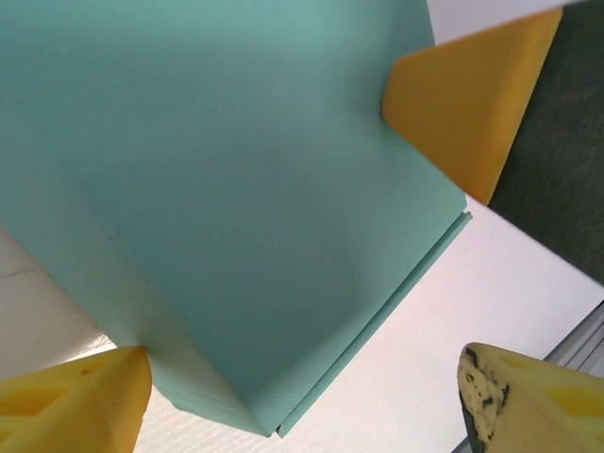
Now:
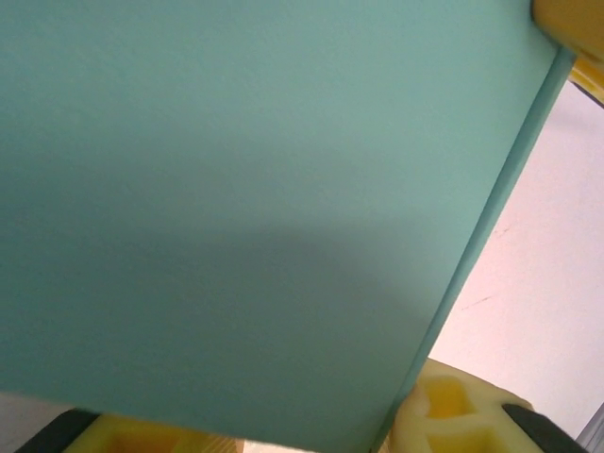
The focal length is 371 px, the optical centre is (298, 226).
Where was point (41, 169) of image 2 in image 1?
out of view
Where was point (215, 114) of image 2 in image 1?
out of view
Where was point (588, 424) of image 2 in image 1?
[580, 324]
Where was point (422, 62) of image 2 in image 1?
out of view
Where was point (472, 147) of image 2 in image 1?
out of view
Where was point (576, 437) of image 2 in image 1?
[567, 334]
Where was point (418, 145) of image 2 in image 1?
out of view
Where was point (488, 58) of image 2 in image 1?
out of view
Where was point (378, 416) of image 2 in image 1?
on the gripper
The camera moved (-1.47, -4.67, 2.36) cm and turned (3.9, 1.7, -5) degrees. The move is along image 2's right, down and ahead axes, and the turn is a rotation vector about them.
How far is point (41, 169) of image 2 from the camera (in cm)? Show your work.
In image 1: out of view, so can't triangulate
Estimated depth ≈ 5.0 cm
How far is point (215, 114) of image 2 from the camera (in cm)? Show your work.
In image 1: out of view, so can't triangulate
Estimated depth ≈ 5.3 cm
